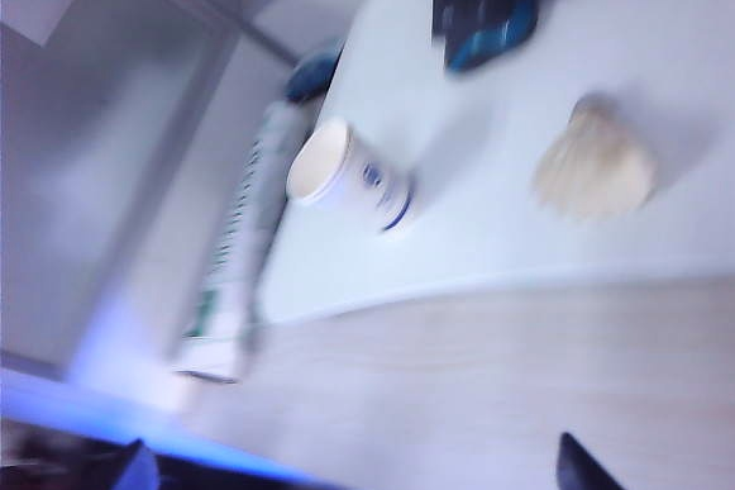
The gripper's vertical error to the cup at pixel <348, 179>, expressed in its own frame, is 11.6 cm down.
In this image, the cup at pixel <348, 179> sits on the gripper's left.
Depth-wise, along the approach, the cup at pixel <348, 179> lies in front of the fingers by 31.8 cm.
